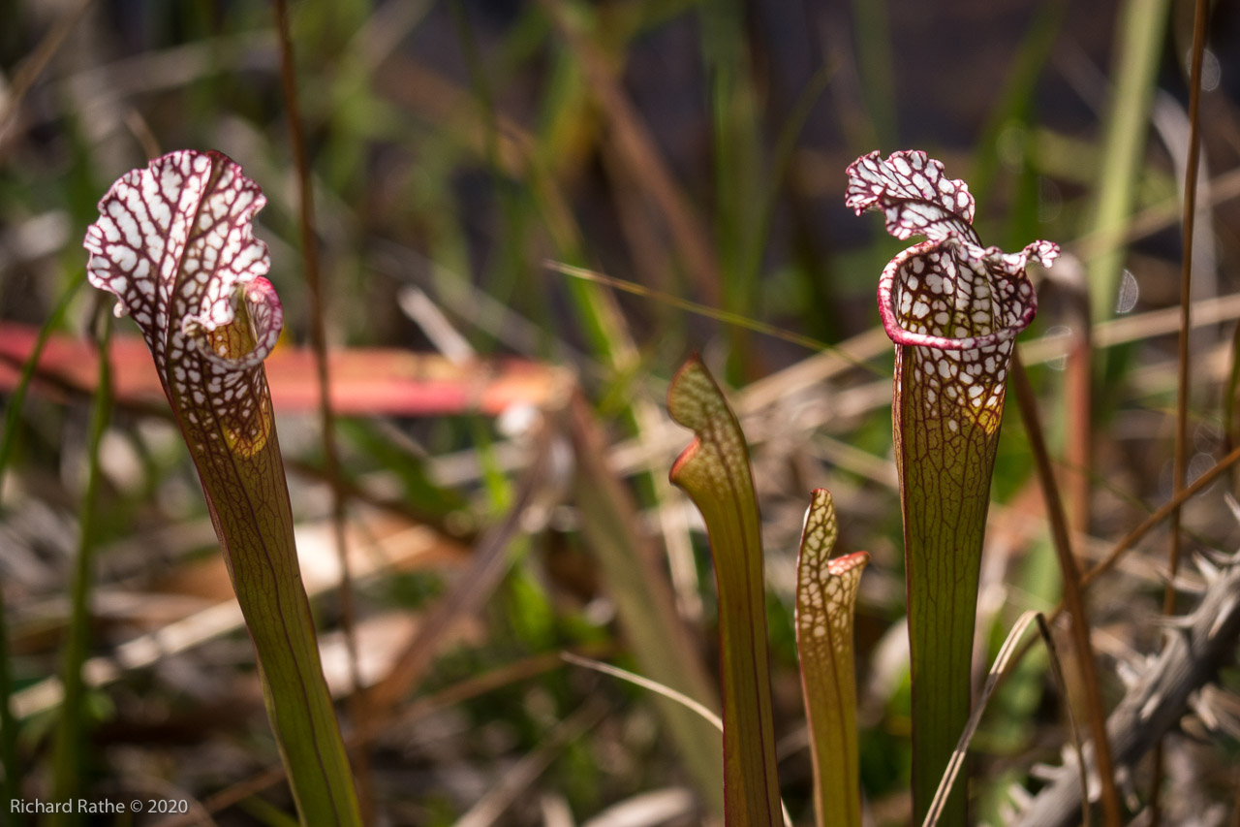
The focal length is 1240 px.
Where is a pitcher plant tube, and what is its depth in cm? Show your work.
Pixel: (944, 424)
Opposite edges: (934, 160), (944, 821)
Size in the image = sqrt((944 - 934)^2 + (821 - 160)^2) = 661 px
Real size ≈ 22.4 cm
Distance from the camera = focal length * real size / size in the image = 1240 * 22.4 / 661 = 42.0 cm
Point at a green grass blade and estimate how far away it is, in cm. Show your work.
Pixel: (79, 606)
Opposite edges: (61, 822), (109, 315)
Size in the image = sqrt((109 - 61)^2 + (822 - 315)^2) = 509 px
Real size ≈ 24.4 cm
Distance from the camera = focal length * real size / size in the image = 1240 * 24.4 / 509 = 59.4 cm
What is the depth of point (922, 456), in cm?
42.1
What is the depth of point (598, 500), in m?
0.720
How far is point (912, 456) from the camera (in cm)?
42.0
